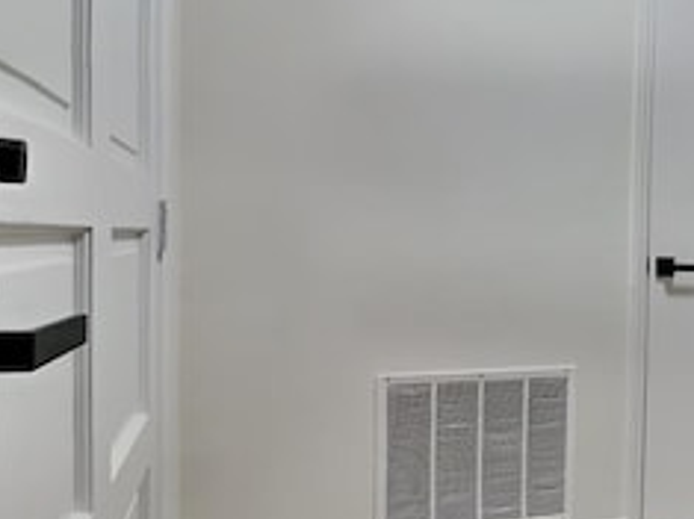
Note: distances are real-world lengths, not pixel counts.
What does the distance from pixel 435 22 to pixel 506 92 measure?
0.97 ft

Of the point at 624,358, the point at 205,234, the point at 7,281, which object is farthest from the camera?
the point at 624,358

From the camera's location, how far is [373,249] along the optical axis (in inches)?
81.6

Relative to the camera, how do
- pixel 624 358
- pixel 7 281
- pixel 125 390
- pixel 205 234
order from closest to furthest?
pixel 7 281
pixel 125 390
pixel 205 234
pixel 624 358

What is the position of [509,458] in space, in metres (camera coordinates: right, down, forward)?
(0.49, 0.57, 2.22)

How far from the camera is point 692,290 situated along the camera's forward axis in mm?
2373

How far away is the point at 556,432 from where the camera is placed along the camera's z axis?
88.5 inches

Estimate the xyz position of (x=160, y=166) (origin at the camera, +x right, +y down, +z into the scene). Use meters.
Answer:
(-0.37, -0.19, 1.52)

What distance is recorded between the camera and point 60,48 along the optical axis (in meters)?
0.72

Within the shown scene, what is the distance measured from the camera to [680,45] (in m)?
2.27

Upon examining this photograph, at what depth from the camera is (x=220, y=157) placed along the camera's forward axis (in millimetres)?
1946

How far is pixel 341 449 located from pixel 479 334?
1.64 feet

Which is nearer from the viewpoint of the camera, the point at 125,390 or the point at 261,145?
the point at 125,390

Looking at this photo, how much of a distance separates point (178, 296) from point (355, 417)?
0.59 m

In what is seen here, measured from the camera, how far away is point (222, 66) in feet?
6.31

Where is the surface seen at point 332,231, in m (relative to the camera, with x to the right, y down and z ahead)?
(-0.03, -0.08, 2.04)

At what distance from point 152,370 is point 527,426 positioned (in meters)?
1.25

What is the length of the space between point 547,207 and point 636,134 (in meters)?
0.39

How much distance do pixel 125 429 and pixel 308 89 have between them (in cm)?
111

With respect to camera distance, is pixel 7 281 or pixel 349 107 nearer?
pixel 7 281

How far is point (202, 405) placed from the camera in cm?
200

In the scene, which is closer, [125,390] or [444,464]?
[125,390]

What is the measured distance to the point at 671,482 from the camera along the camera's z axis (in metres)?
2.40
